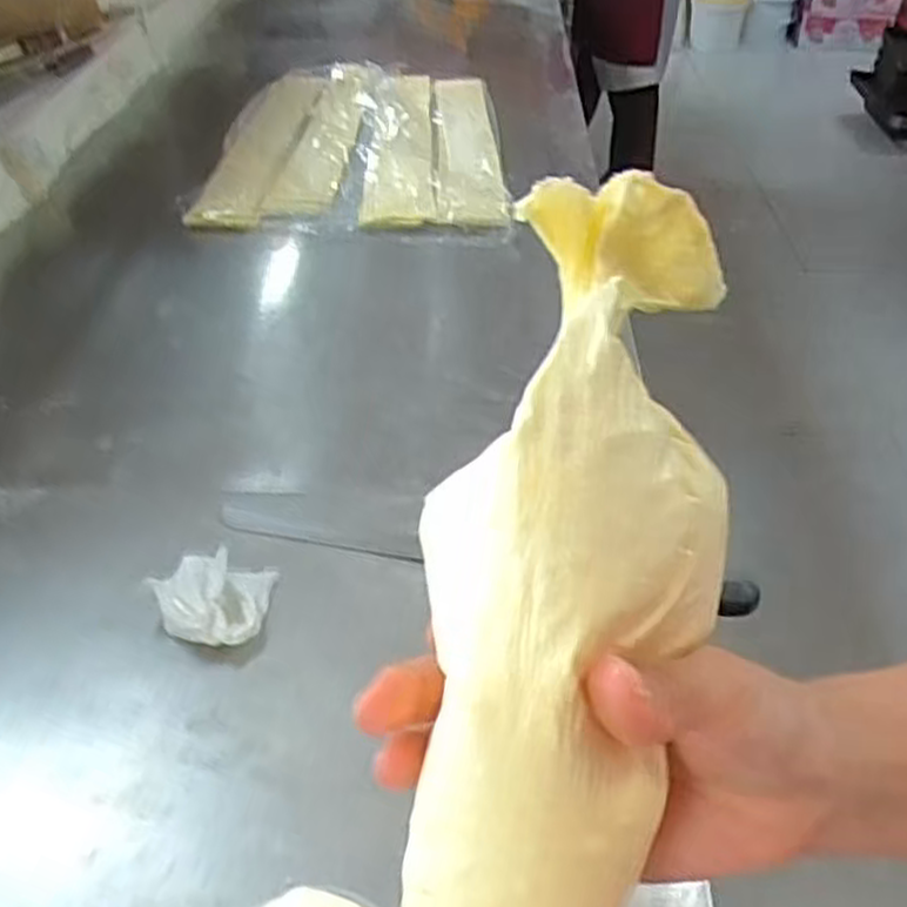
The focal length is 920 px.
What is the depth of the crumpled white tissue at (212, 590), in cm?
66.2
